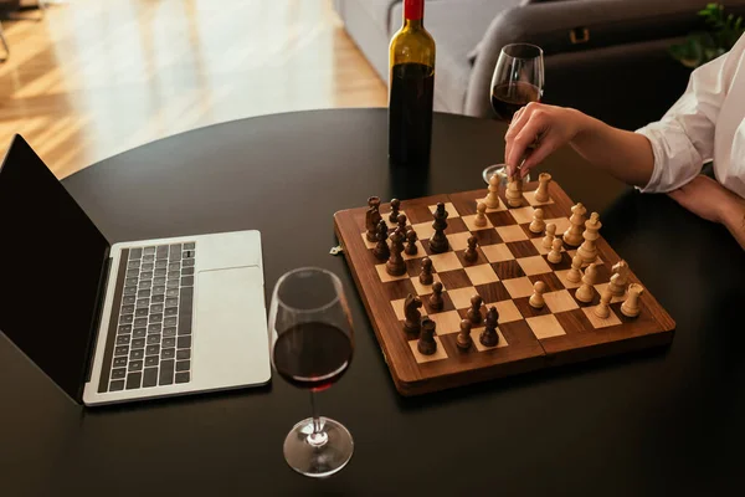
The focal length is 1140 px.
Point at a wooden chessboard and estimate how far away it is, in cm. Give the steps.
Position in the image: (496, 288)
Edge pixels: (352, 271), (674, 323)
Size in pixels = sqrt((674 - 352)**2 + (323 - 271)**2) = 326 px
Physical size ~ 37.9 cm
Distance = focal length * physical size / size in pixels = 1140 * 37.9 / 326 = 132.5 cm
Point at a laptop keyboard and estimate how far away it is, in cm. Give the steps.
Position in the image: (155, 318)
Edge pixels: (143, 387), (168, 245)
Size in pixels = sqrt((168 - 143)**2 + (387 - 245)**2) = 144 px
Physical size ~ 16.6 cm
Distance = focal length * physical size / size in pixels = 1140 * 16.6 / 144 = 131.4 cm
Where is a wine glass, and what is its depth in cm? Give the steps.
Position in the image: (312, 362)
Edge pixels: (307, 267), (319, 476)
Size in pixels = sqrt((319 - 307)**2 + (476 - 267)**2) = 209 px
Physical size ~ 20.4 cm
Distance = focal length * physical size / size in pixels = 1140 * 20.4 / 209 = 111.3 cm
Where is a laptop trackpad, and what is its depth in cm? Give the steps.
Position in the image: (231, 327)
Edge pixels: (230, 267), (231, 384)
Size in pixels = sqrt((231 - 230)**2 + (384 - 267)**2) = 117 px
Physical size ~ 13.3 cm
Distance = focal length * physical size / size in pixels = 1140 * 13.3 / 117 = 129.6 cm
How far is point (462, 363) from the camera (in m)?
1.250
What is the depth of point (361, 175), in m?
1.592
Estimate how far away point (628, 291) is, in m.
1.317
